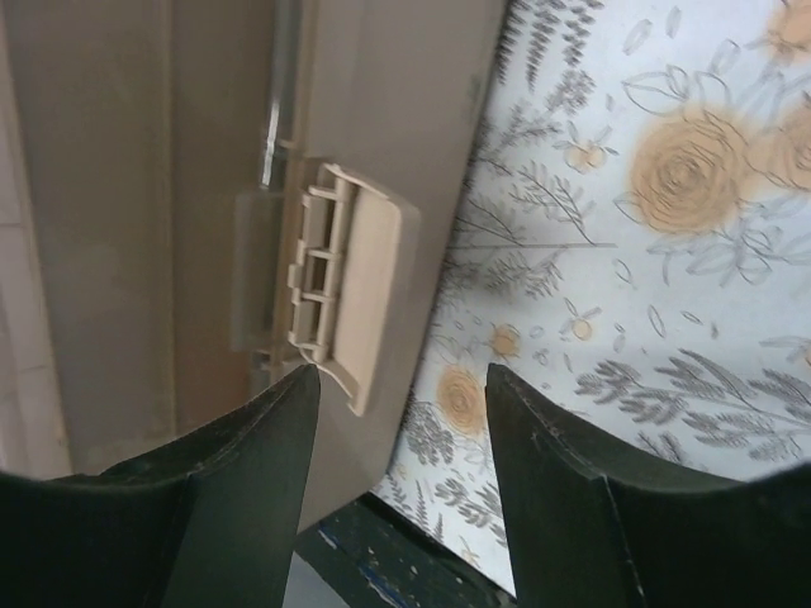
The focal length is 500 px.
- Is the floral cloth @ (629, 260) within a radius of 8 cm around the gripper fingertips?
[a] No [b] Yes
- a
